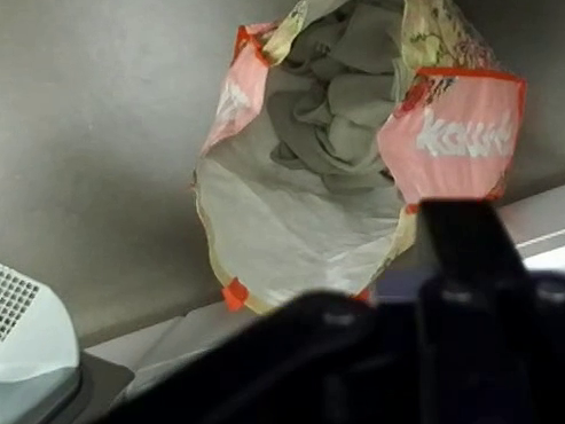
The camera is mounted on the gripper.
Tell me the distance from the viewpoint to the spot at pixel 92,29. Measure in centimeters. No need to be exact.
139 cm

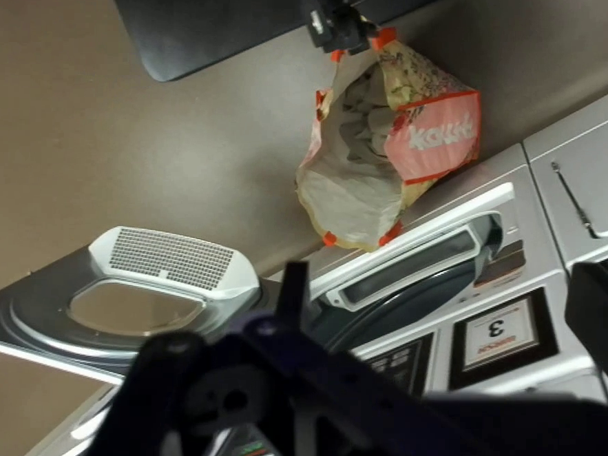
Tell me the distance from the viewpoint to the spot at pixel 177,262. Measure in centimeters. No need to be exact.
137 cm

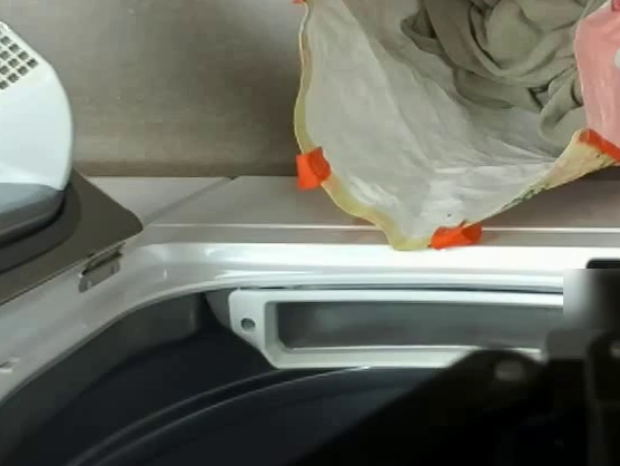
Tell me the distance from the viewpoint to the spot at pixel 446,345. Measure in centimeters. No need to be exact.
74 cm

